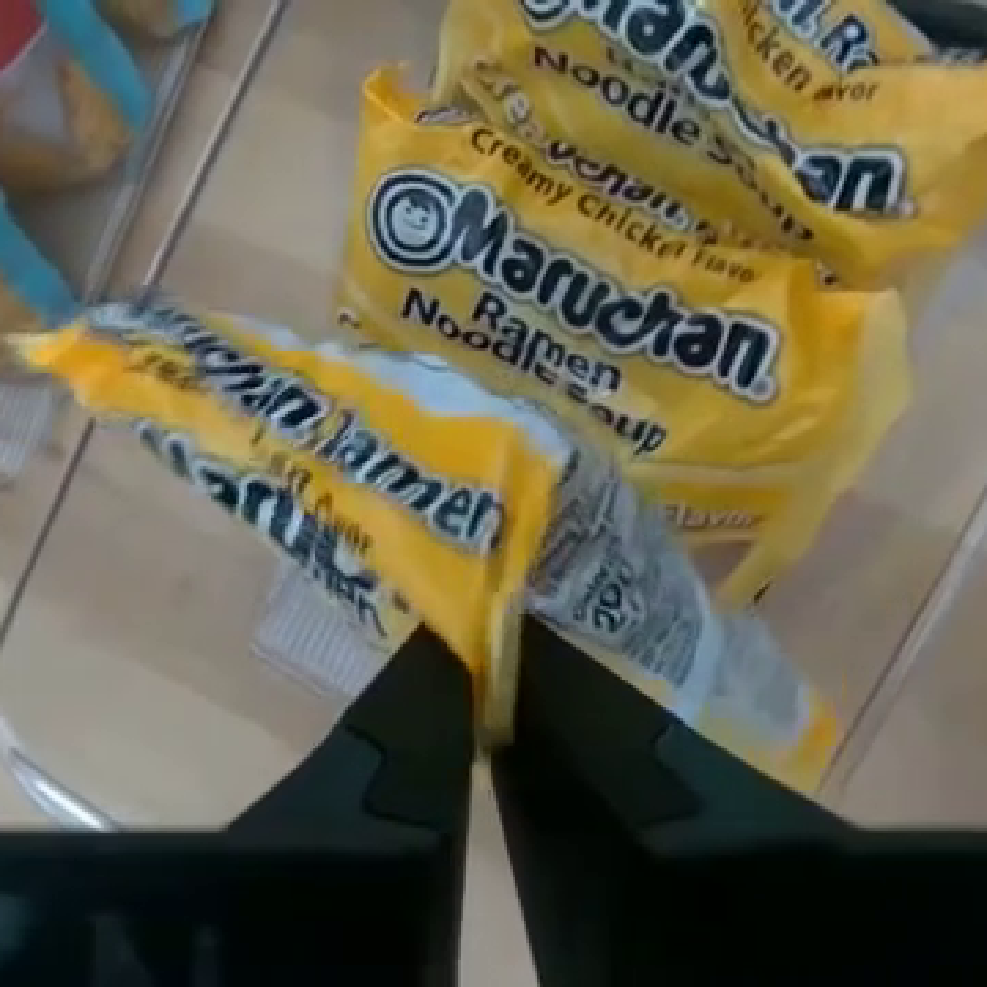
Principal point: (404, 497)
Give the position of the yellow Maruchan noodle packet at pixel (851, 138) in the camera frame (x right, y down, z forward), in cm.
(7.9, -6.3, 15.7)
Relative to the camera, what is the 3D location of the round logo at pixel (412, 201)? Give three values in cm along the axes x right, y down, z forward.
(0.2, -6.0, 18.4)
